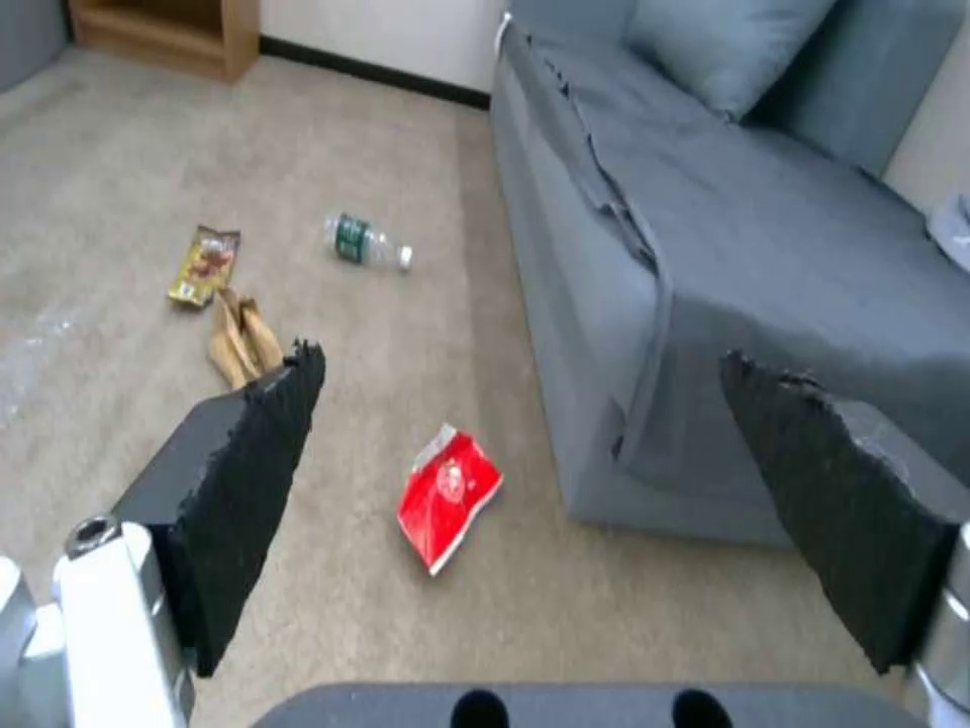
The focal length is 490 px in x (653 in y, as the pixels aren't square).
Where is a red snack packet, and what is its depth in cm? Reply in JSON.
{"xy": [453, 481], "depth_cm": 62.4}
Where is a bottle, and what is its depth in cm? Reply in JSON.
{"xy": [352, 236], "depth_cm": 94.3}
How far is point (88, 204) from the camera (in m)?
0.89
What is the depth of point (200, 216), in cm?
95.8
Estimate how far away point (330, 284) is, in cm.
91.2
